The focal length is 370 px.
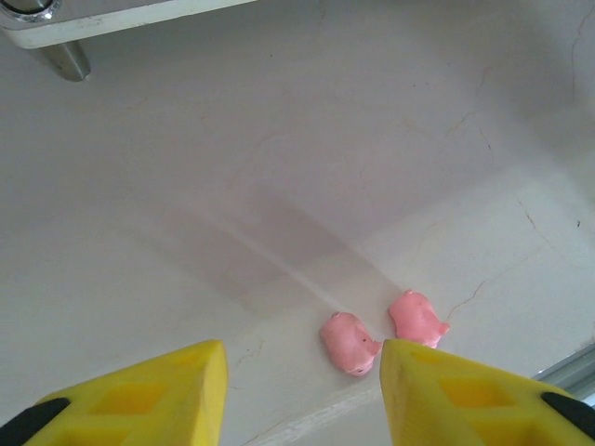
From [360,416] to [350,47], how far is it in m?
0.296

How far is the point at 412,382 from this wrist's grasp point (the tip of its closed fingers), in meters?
0.032

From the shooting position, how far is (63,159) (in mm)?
246

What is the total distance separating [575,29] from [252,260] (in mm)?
418

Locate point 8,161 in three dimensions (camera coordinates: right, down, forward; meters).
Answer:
(-0.190, -0.040, 0.238)

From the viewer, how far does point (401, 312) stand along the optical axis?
26.5 centimetres

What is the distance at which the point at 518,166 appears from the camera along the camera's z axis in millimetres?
333

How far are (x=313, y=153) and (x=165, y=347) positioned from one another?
175 mm

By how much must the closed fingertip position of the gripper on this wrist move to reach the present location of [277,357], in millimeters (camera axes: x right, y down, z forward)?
(-16, 59, 161)

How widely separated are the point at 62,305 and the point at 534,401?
0.255 meters

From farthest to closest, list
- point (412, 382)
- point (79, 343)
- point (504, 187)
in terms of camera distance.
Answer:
point (504, 187)
point (79, 343)
point (412, 382)

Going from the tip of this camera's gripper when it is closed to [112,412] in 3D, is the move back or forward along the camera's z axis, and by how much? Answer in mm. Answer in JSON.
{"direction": "back", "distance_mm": 29}

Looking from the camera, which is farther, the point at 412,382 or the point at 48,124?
the point at 48,124

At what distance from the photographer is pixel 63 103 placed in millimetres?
252

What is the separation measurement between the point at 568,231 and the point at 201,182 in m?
0.328

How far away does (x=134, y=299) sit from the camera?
24.0 centimetres

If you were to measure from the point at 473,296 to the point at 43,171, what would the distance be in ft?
1.092

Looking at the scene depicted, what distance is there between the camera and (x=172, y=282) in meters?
0.247

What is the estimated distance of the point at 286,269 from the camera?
0.267 metres

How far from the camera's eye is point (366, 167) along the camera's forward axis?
11.69 inches

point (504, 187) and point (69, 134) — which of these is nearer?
point (69, 134)

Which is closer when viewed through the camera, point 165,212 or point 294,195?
point 165,212

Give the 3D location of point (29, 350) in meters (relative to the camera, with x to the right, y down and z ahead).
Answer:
(-0.165, 0.079, 0.221)

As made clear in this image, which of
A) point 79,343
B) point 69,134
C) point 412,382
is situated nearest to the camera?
point 412,382

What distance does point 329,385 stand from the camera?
0.259 meters

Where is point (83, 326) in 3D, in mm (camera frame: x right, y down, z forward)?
(-137, 66, 230)

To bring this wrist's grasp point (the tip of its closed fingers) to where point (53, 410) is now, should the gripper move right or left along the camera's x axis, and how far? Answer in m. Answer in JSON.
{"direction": "left", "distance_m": 0.043}
